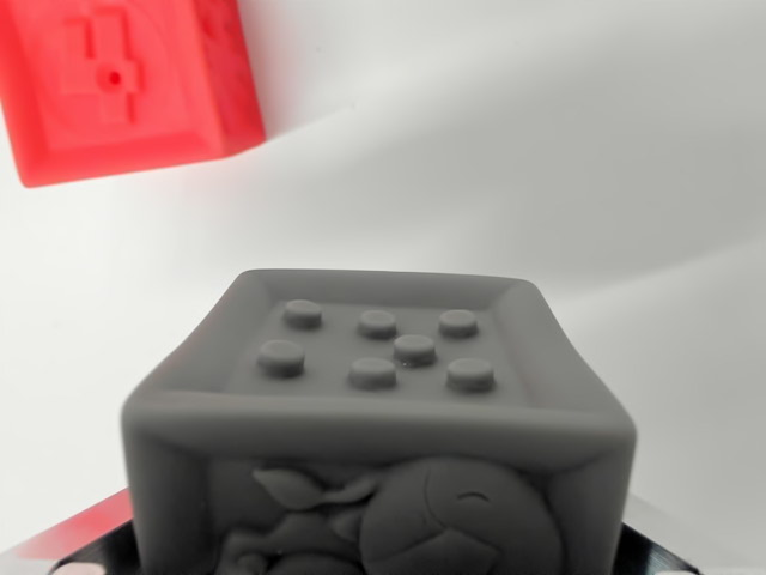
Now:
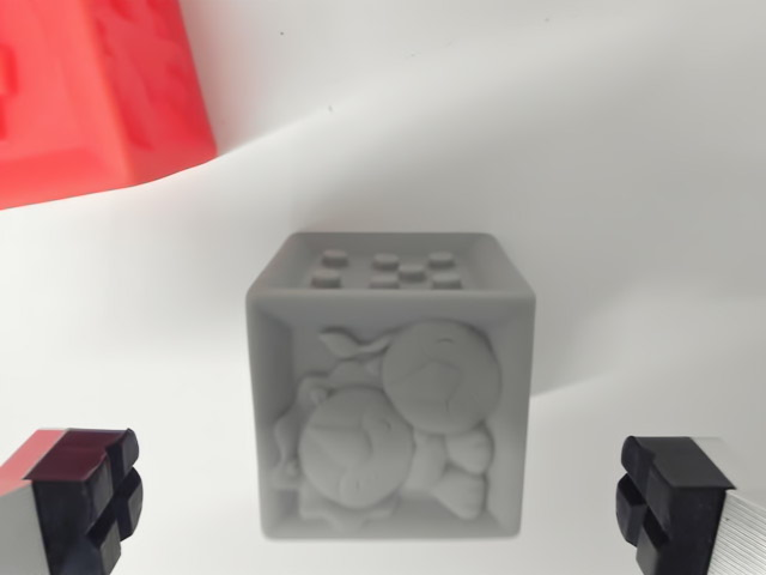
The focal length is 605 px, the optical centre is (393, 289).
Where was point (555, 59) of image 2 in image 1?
[522, 73]
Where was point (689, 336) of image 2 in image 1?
[625, 288]
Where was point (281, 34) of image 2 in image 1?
[317, 50]
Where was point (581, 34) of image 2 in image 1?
[540, 54]
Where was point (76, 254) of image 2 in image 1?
[152, 216]
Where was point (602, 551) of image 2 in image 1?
hidden
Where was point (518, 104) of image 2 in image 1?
[494, 106]
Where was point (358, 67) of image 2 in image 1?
[373, 76]
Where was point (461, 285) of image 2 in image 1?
moved
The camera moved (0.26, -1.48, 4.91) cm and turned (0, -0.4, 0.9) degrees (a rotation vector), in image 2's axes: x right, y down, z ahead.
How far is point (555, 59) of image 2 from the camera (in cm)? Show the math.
Match in image 1: (522, 73)
Lens distortion: small
With the camera's turn undone = (522, 73) rotated by (0, 0.4, -0.9) degrees = (523, 71)
Shift in x = 523 - 555 = -32 px
Pixels from centre = 523 - 393 = 130 px
Depth = (focal length × move right - pixels from centre × move ahead) / shift = (605 × 0.26 - 130 × 4.91) / (-32) = (157.3 - 638.3) / (-32) = -481 / (-32) = 15.0 cm
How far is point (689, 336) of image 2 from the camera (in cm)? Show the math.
Match in image 1: (625, 288)
Lens distortion: small
With the camera's turn undone = (625, 288) rotated by (0, 0.4, -0.9) degrees = (630, 284)
Shift in x = 630 - 689 = -59 px
Pixels from centre = 630 - 393 = 237 px
Depth = (focal length × move right - pixels from centre × move ahead) / shift = (605 × 0.26 - 237 × 4.91) / (-59) = (157.3 - 1163.67) / (-59) = -1006.37 / (-59) = 17.1 cm
